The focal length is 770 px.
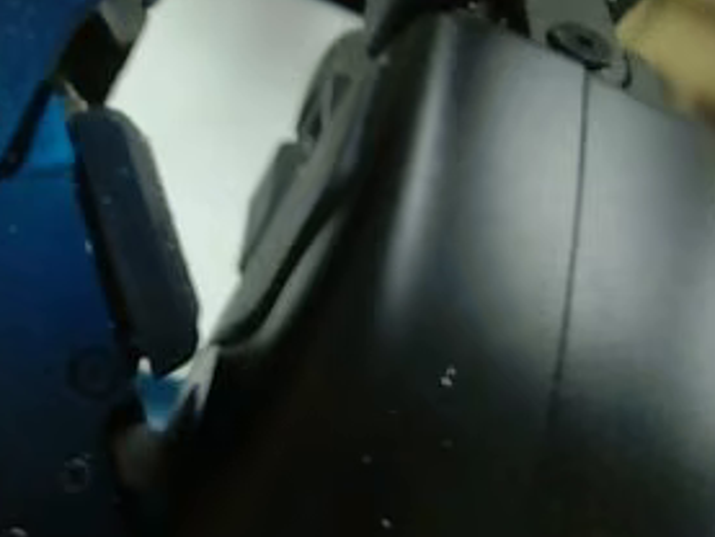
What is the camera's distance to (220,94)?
333mm

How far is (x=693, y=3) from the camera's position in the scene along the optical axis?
2.498 metres

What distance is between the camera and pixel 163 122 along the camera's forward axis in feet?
0.982

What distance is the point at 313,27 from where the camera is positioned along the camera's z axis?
422 mm
